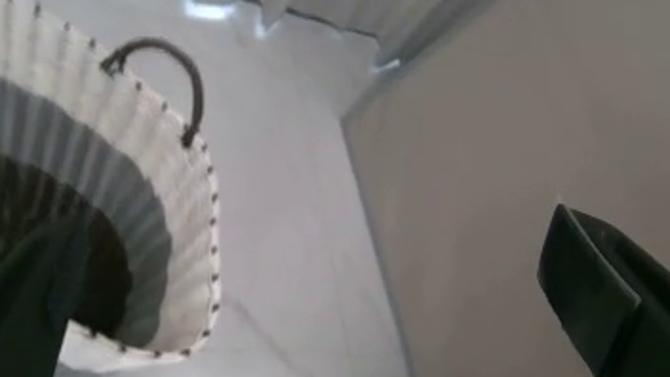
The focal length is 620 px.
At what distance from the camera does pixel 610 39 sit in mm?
1135

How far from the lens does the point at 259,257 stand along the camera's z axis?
1.26 m

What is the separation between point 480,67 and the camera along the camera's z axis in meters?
1.33

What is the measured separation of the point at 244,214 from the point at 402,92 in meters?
0.48

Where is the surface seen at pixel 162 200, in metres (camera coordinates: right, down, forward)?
(-0.239, 0.016, 0.837)

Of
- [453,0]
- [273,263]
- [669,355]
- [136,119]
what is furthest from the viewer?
[453,0]

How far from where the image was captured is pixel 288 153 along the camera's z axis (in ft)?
4.72

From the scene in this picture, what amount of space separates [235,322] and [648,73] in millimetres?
832

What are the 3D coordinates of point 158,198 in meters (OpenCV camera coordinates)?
(-0.247, 0.014, 0.844)

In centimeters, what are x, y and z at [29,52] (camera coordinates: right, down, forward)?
(-39.2, -17.6, 76.8)

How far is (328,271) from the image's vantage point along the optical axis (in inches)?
52.92

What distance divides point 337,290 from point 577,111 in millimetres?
581

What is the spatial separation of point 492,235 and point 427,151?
0.26 metres

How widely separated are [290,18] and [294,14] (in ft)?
0.10

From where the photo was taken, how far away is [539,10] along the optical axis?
1253 mm

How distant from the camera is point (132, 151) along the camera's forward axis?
0.84 meters

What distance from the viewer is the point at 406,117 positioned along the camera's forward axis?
1.47m

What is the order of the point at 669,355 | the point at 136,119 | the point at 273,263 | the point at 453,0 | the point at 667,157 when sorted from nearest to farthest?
the point at 669,355 < the point at 136,119 < the point at 667,157 < the point at 273,263 < the point at 453,0

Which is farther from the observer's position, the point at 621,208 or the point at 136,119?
the point at 621,208

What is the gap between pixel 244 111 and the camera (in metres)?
1.42

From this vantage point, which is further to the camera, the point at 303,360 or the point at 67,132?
the point at 303,360

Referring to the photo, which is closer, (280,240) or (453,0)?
(280,240)

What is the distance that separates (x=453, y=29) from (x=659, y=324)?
133.3 centimetres
